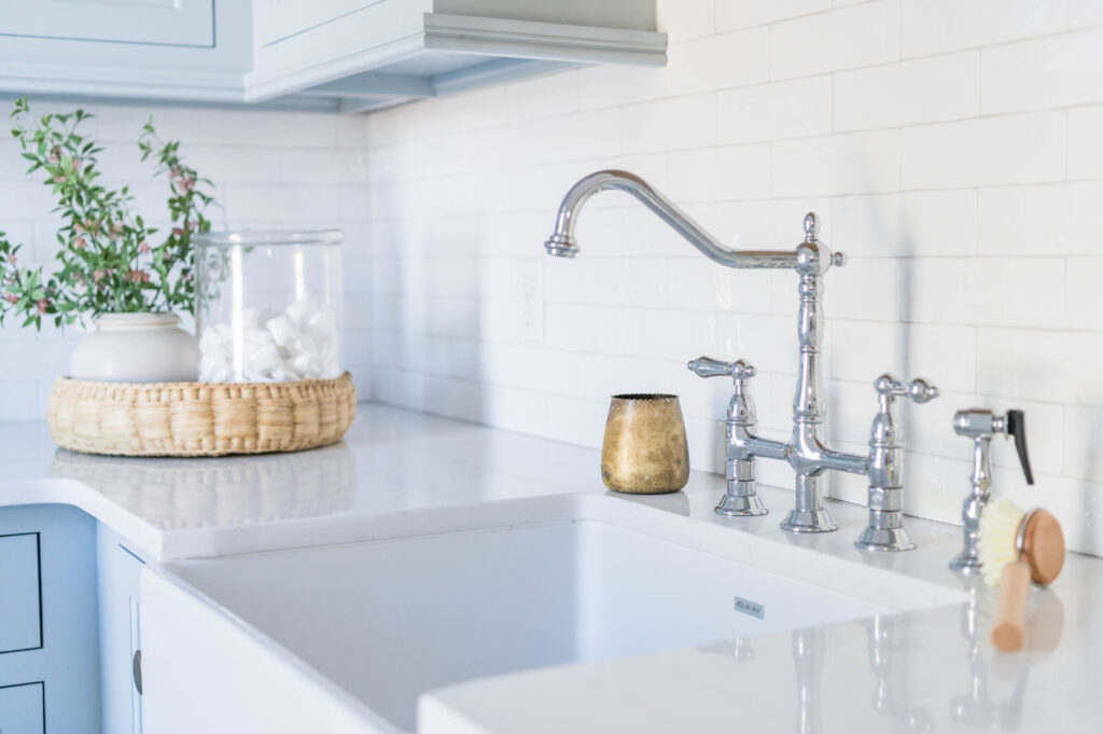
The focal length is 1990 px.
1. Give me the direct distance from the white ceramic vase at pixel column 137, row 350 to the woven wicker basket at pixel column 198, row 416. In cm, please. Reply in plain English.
Measured point to point, the white ceramic vase at pixel column 137, row 350 and the woven wicker basket at pixel column 198, row 416 are 15.1 centimeters apart.
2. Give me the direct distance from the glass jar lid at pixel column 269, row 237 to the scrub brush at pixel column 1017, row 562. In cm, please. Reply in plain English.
Measured point to point, the glass jar lid at pixel column 269, row 237 and the scrub brush at pixel column 1017, row 562 are 114.7 centimeters apart.
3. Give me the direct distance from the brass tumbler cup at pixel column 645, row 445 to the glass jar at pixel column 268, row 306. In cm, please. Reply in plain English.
Measured point to point, the brass tumbler cup at pixel column 645, row 445 and the glass jar at pixel column 268, row 306 are 60.3 centimeters apart.
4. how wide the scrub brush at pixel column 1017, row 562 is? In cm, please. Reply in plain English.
The width across the scrub brush at pixel column 1017, row 562 works out to 7.1 centimeters.
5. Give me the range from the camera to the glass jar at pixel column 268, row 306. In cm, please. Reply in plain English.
The estimated depth of the glass jar at pixel column 268, row 306 from the camera is 250.5 centimeters.
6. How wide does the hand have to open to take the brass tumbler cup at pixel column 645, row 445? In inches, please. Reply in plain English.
The brass tumbler cup at pixel column 645, row 445 is roughly 3.7 inches across.
